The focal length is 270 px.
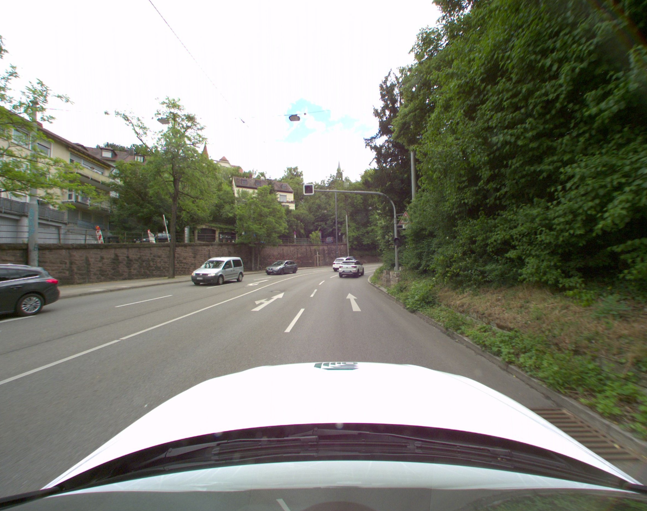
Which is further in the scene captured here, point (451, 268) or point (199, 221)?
point (199, 221)

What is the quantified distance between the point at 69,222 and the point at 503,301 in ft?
126

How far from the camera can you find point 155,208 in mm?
29903

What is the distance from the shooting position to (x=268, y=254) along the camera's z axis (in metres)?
38.0

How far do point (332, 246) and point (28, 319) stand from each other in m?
42.6

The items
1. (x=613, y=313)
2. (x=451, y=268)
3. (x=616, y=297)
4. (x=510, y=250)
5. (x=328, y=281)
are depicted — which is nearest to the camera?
(x=613, y=313)

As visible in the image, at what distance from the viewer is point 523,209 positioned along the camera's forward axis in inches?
184

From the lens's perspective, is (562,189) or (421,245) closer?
(562,189)

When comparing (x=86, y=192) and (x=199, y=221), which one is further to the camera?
(x=199, y=221)

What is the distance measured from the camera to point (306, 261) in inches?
1730

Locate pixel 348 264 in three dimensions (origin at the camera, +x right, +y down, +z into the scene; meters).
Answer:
(2.26, 0.85, 23.51)

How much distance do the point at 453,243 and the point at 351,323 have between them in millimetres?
3835

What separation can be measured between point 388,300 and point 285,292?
5.45 metres

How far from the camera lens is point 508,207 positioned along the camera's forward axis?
5631 millimetres

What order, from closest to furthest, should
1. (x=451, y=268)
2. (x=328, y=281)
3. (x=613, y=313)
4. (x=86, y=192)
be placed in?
(x=613, y=313), (x=451, y=268), (x=86, y=192), (x=328, y=281)

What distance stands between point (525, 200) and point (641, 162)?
107 inches

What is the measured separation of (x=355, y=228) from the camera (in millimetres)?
52711

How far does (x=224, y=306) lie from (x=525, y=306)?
8.65 m

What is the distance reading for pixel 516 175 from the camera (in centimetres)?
498

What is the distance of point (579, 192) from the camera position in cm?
365

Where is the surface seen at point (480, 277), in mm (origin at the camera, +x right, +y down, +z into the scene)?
(3873, 532, 6447)

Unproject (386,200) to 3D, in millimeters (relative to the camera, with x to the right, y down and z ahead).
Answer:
(3631, -3116, 15342)

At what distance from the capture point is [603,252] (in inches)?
169
